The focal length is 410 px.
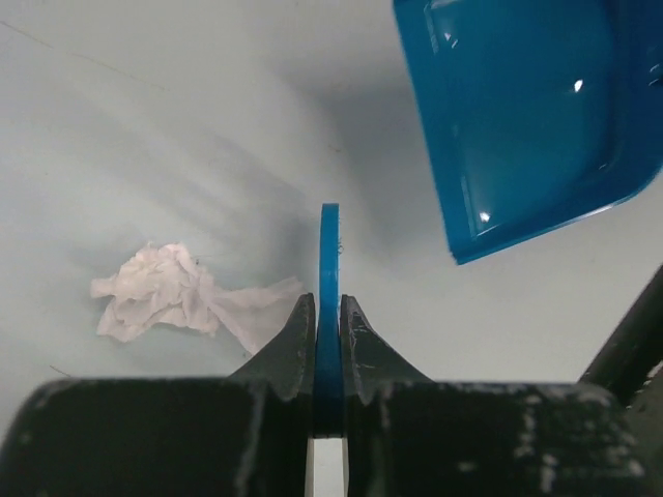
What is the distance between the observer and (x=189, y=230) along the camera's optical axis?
26.6 centimetres

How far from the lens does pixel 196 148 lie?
0.850 feet

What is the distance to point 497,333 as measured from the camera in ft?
0.929

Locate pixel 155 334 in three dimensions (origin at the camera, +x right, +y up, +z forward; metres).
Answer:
(-0.122, -0.057, 0.274)

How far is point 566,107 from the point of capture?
205 mm

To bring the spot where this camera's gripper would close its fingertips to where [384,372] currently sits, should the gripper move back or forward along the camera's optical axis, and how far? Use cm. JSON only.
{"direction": "back", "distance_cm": 6.9}

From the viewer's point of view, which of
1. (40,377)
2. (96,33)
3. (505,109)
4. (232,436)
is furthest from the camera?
(40,377)

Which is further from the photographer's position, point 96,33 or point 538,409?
point 96,33

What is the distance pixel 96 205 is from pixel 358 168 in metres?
0.173

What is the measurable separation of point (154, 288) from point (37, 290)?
0.256ft

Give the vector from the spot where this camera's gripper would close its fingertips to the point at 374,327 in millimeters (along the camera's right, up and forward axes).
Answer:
(29, -35, 130)

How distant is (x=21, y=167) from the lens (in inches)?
10.13

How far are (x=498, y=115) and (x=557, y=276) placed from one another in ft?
0.444

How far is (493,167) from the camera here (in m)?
0.208

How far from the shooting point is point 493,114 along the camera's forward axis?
204 mm

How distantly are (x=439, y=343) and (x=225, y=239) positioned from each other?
0.535 ft

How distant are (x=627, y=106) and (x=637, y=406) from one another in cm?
22.0

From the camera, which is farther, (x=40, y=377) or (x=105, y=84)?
(x=40, y=377)

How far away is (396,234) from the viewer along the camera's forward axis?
0.271m

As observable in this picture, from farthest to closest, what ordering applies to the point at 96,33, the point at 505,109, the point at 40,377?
the point at 40,377, the point at 96,33, the point at 505,109

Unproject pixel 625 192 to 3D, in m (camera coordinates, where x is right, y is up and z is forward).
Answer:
(0.145, 0.030, 0.200)

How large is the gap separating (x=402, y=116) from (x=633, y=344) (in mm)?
235

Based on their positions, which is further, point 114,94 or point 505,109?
point 114,94

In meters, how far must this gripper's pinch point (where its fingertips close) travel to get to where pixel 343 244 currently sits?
0.124

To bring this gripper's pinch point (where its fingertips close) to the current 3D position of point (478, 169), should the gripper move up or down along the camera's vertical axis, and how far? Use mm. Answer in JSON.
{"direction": "up", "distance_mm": 60}

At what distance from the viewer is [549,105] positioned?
0.204 m

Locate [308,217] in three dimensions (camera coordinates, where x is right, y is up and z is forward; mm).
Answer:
(-18, 22, 267)
